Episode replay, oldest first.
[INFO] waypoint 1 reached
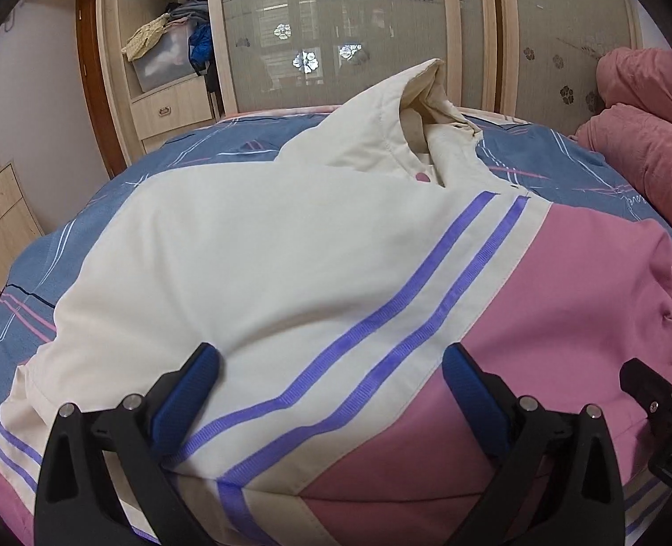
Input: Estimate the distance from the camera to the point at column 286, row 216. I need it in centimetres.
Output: 13.9
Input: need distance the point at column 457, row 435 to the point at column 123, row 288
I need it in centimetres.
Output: 16.9
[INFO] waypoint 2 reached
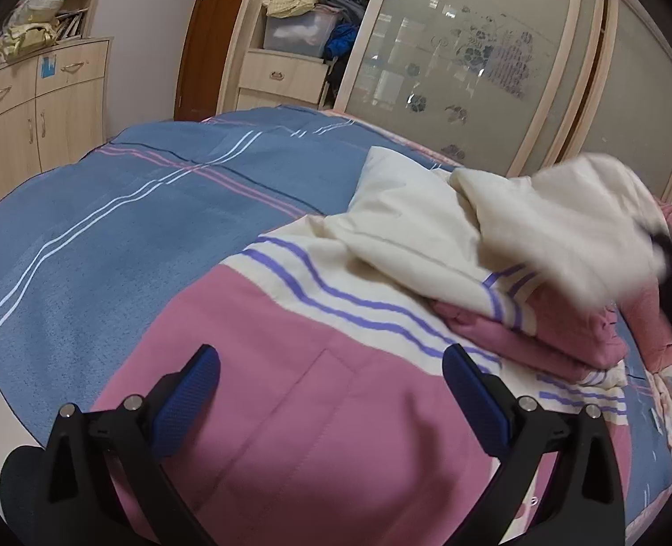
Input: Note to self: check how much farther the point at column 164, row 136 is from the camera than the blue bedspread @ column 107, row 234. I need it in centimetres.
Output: 18.2
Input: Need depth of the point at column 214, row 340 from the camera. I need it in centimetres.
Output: 12.6
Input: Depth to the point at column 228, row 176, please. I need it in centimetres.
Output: 29.4
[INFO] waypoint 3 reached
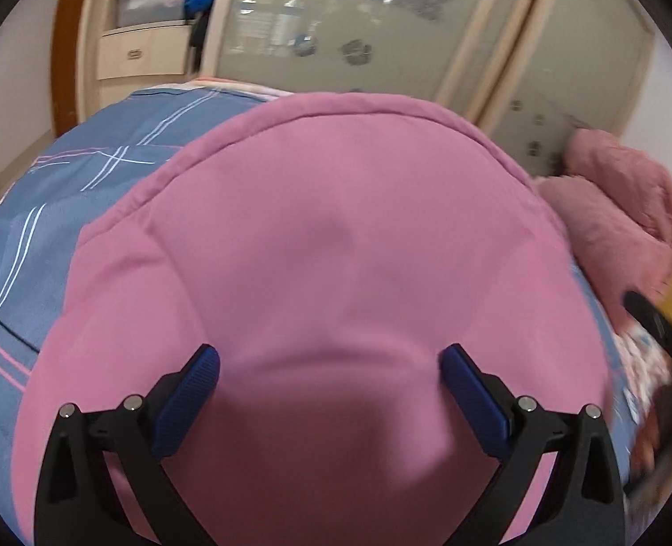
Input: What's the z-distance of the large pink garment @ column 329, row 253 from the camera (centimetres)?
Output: 12.1
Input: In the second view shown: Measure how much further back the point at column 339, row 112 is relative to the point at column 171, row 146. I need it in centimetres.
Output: 67.1
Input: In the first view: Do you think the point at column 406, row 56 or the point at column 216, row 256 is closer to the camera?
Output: point at column 216, row 256
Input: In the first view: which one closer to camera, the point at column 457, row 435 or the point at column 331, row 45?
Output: point at column 457, row 435
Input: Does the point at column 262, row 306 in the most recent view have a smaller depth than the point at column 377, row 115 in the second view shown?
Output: Yes.
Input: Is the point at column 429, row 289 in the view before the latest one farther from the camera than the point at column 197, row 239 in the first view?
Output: Yes.
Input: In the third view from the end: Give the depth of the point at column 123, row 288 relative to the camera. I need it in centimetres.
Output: 11.4
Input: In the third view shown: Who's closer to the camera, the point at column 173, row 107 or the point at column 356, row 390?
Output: point at column 356, row 390
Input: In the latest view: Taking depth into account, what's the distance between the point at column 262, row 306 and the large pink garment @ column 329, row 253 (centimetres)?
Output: 3.8
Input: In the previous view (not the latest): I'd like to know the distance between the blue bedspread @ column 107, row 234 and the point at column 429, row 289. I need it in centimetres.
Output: 26.2
